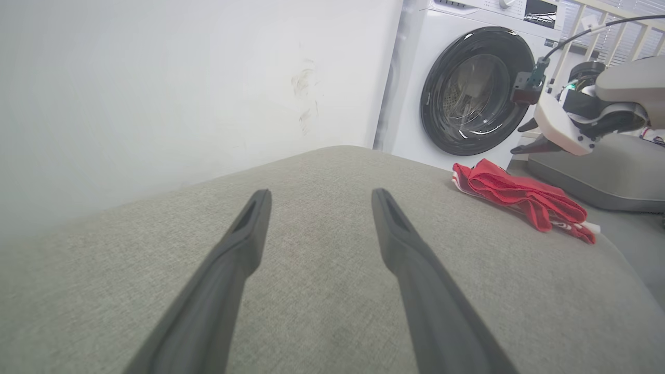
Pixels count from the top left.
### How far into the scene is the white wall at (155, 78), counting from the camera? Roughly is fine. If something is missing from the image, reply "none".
Close to 16 inches.

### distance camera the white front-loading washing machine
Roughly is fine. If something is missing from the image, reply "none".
40 inches.

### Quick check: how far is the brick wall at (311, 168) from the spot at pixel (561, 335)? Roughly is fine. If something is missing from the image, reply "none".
none

